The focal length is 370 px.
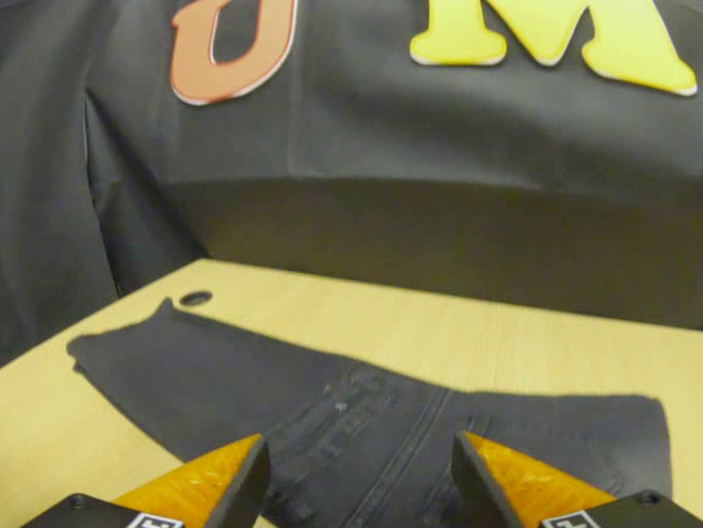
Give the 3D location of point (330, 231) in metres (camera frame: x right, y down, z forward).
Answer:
(-0.032, -0.056, 0.542)

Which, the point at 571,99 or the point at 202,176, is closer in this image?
the point at 571,99

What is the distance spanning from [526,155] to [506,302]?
24.0cm

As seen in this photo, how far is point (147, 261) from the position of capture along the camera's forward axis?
0.735m

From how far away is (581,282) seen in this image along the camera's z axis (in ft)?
1.394

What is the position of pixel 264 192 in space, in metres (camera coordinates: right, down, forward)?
(-0.138, -0.131, 0.549)

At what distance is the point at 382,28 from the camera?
0.382 m

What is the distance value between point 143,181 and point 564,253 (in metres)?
0.777

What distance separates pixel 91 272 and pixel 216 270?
1.368ft

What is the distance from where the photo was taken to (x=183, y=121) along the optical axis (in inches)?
22.04

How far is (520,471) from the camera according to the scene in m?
0.097

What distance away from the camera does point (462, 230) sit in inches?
18.25

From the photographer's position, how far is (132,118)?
57.1cm

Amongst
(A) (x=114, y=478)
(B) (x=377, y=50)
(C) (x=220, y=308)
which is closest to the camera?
(A) (x=114, y=478)

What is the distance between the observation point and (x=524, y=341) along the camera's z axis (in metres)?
0.396

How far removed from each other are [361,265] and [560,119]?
371 millimetres

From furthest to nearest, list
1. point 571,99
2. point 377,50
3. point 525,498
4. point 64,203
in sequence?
1. point 64,203
2. point 377,50
3. point 571,99
4. point 525,498

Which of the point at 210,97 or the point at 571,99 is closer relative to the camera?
the point at 571,99

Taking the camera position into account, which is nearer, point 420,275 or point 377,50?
point 377,50

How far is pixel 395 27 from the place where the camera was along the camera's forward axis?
37.4 centimetres

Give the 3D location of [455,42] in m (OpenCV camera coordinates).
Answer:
(0.126, -0.319, 0.353)

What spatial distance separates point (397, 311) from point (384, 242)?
11.7cm

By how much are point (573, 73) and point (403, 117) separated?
0.233 metres
